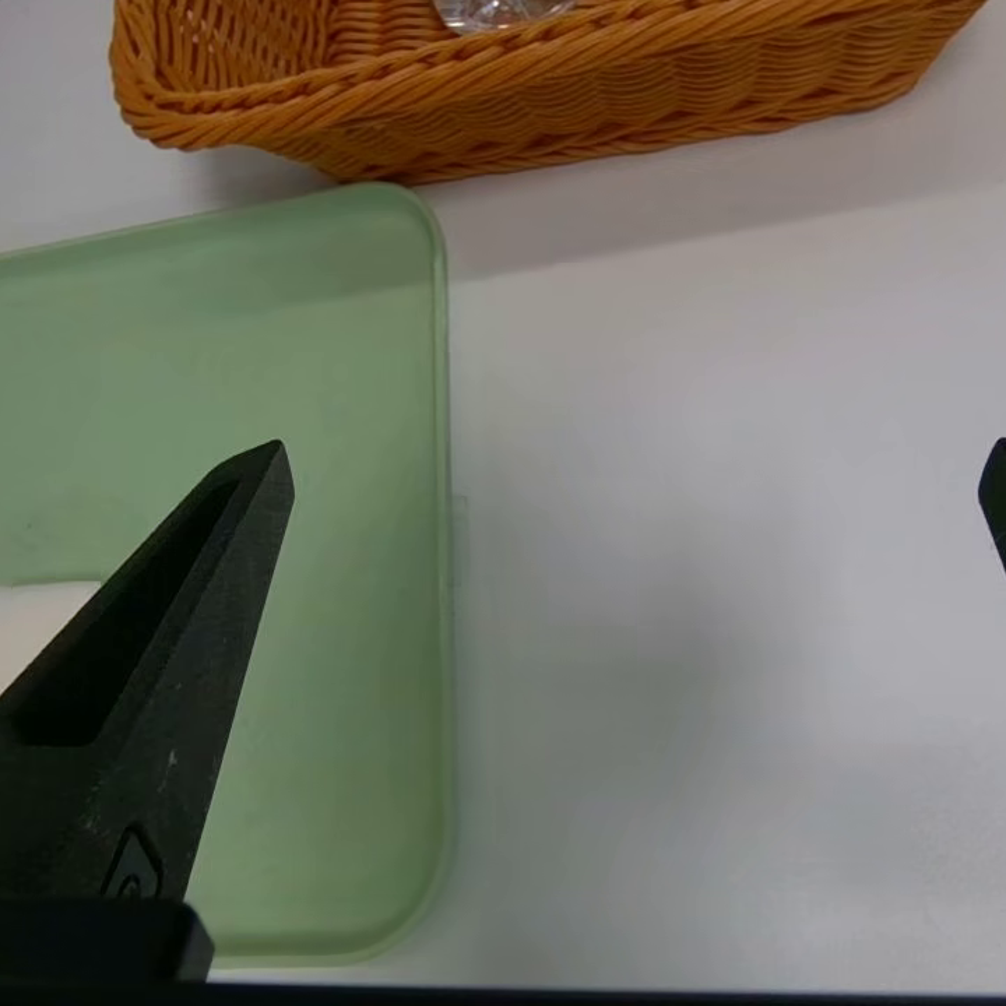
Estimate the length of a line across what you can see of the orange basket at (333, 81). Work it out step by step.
Actual size ≈ 26.0 cm
Opposite edges: (116, 91), (907, 91)
Apparent size = 907 - 116 = 791 px
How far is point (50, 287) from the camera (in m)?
0.38
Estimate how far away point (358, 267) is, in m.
0.35
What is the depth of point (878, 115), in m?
0.32
